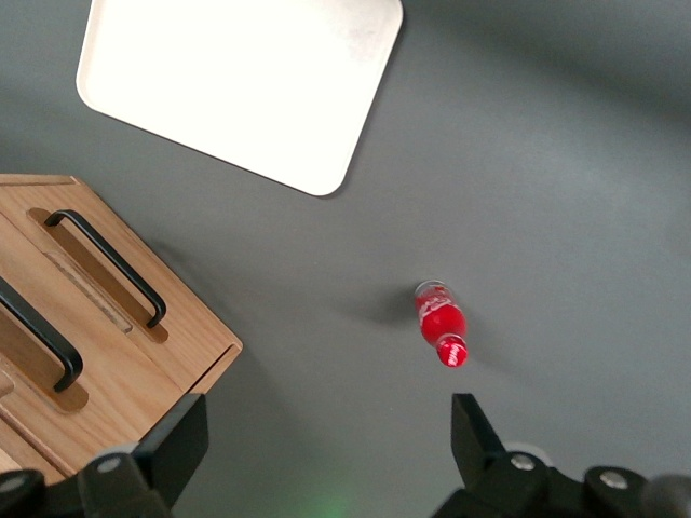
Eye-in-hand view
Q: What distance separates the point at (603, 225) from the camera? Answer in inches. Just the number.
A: 21.7
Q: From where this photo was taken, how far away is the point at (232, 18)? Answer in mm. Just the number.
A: 532
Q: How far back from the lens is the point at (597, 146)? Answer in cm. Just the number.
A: 53.2
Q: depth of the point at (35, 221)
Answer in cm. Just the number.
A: 45.7
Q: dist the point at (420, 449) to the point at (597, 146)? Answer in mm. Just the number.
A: 500
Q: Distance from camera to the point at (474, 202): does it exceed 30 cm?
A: Yep
